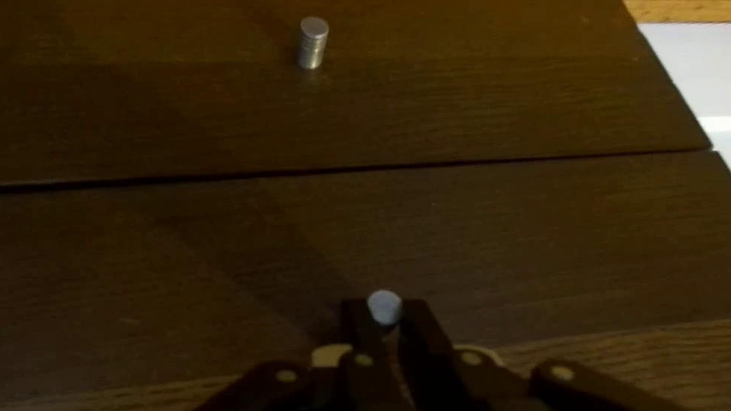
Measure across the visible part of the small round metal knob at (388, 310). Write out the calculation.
Physical span ≈ 1.2 cm
Endpoints: (378, 290), (395, 324)
Span in the image = sqrt((395 - 378)^2 + (324 - 290)^2) = 38 px
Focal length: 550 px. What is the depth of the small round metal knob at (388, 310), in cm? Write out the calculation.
Depth = focal length * physical span / span in the image = 550 * 1.2 / 38 = 17.4 cm
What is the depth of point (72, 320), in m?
0.167
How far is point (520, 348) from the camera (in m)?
0.179
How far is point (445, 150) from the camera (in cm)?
21.2
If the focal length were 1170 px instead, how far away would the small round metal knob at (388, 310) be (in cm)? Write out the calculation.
Depth = focal length * physical span / span in the image = 1170 * 1.2 / 38 = 36.9 cm
